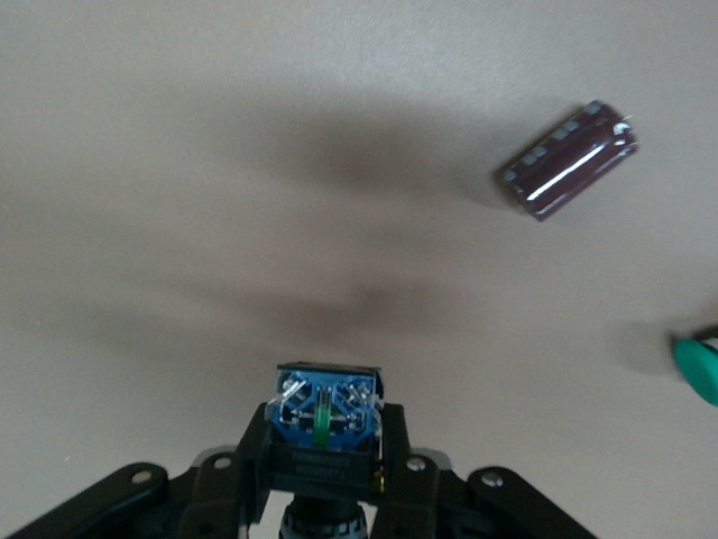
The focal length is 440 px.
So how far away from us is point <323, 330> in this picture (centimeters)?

25.6cm

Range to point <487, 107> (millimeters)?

205mm

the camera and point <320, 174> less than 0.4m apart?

yes

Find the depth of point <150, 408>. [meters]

0.288m

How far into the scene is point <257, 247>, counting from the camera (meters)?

0.240m

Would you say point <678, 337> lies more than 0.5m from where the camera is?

no

